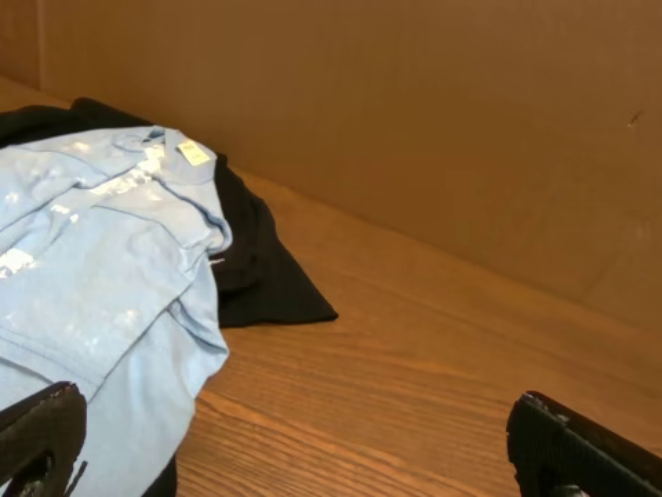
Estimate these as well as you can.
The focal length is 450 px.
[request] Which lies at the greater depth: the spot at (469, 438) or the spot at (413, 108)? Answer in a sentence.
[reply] Between the spot at (469, 438) and the spot at (413, 108), the object deeper in the scene is the spot at (413, 108).
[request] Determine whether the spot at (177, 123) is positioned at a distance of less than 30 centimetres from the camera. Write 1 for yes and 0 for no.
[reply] 0
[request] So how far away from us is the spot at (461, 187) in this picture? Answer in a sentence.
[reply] The camera is separated from the spot at (461, 187) by 59.3 centimetres.
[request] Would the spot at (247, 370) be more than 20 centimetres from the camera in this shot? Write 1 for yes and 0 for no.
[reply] 1
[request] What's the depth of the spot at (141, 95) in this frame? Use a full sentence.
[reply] The camera's distance to the spot at (141, 95) comes out to 57.9 centimetres.
